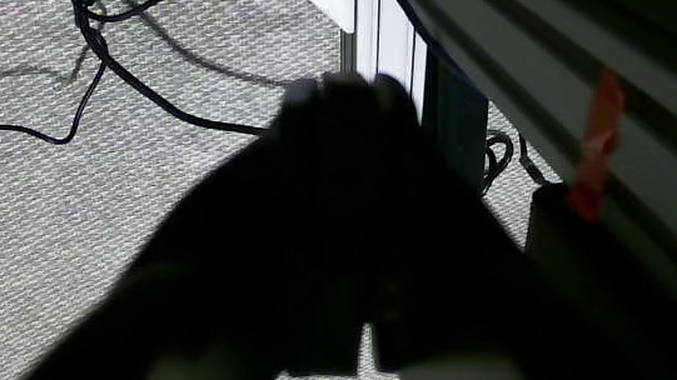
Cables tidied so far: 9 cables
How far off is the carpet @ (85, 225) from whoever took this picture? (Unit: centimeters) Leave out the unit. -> 70.2
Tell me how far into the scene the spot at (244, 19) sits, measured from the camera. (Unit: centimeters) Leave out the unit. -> 60.9
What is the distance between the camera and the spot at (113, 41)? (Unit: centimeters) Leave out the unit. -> 60.2
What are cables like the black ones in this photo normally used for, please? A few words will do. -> Carrying power or data
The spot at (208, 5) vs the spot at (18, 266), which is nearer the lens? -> spot at (208, 5)
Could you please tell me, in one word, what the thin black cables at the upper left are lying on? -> Carpet
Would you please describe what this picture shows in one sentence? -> A large dark gripper shape fills the middle of the view above a light grey textured floor, with black cords, a white upright piece and a strip of red material around it.
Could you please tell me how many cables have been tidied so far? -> So far, 9 cables have been tidied.
